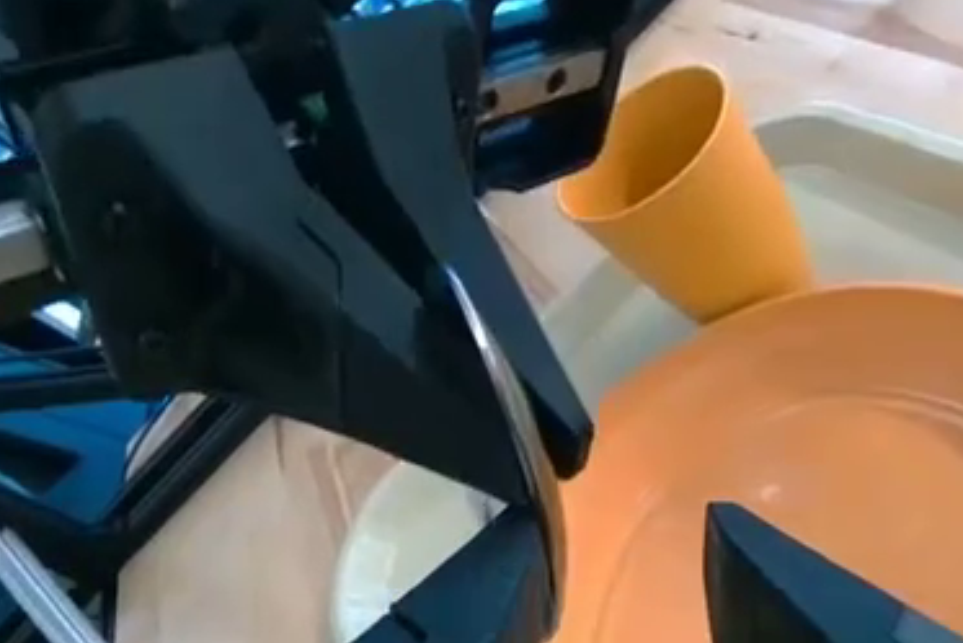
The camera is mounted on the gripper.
- How far ahead of your fingertips is the cup, counting only the way the gripper faces?
1: 35.1 centimeters
2: 97.7 centimeters
3: 58.6 centimeters
4: 21.1 centimeters
- 4
- The cup: does the gripper go up or down in its camera picture to point straight at it?
1: down
2: up
- 2
- Does the cup sit on the left-hand side of the gripper in this picture?
1: No
2: Yes
- 1
